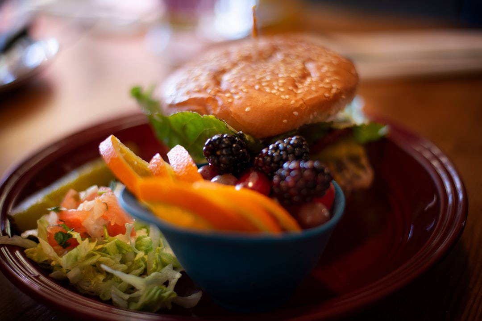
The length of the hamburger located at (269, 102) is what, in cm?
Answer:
It's about 13.0 cm long.
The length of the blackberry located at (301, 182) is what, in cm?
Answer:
It's about 2.3 cm long.
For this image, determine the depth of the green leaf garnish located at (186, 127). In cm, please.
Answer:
33.1 cm, roughly.
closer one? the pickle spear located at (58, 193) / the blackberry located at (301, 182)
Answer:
The blackberry, it seems.
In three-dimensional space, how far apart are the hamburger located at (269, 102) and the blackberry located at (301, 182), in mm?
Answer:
77 mm or so.
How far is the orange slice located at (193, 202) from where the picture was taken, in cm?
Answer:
The orange slice located at (193, 202) sits about 23.9 cm away.
